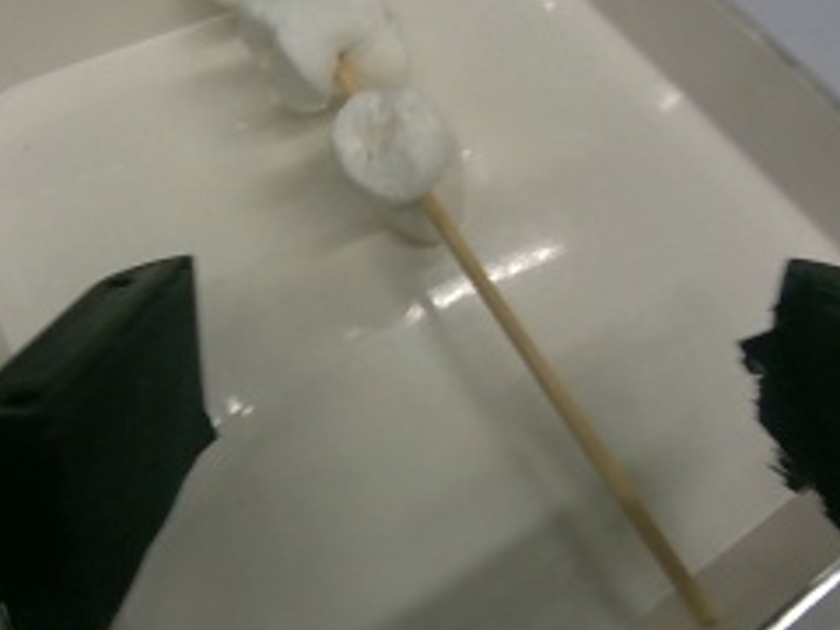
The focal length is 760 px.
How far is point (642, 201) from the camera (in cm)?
14.4
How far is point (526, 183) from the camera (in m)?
0.144
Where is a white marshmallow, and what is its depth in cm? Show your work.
Position in the image: (323, 26)
Edges: (256, 60), (390, 21)
Size in the image = √((390 - 256)² + (60 - 21)²) = 140 px
Real size ≈ 2.5 cm
Depth = focal length · real size / size in the image = 760 · 2.5 / 140 = 13.6 cm
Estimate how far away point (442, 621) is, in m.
0.104
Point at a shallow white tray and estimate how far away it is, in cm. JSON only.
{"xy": [400, 554], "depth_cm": 10.8}
